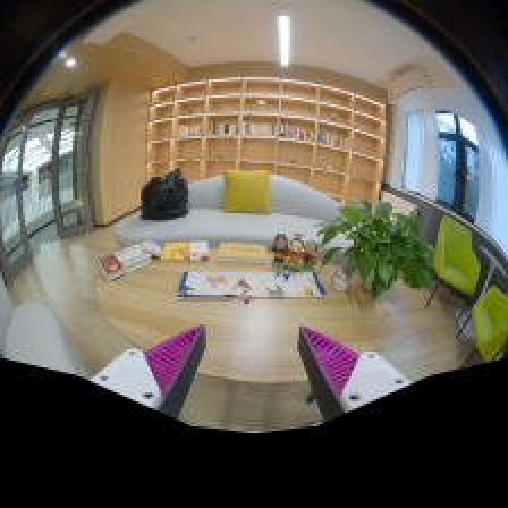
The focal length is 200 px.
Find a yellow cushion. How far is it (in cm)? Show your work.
Pixel: (248, 193)
Opposite edges: (225, 192), (268, 192)
Size in pixels = 268 − 225 = 43 px
Physical size ≈ 35.9 cm
Distance = focal length × physical size ÷ size in pixels = 200 × 35.9 ÷ 43 = 167.0 cm
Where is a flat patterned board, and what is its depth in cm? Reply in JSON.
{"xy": [250, 284], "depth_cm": 66.6}
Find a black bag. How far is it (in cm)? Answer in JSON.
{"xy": [164, 198], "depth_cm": 125.1}
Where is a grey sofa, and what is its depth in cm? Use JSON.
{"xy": [227, 216], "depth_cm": 150.8}
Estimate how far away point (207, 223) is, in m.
1.337
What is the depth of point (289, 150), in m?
2.756
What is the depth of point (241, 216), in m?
1.539
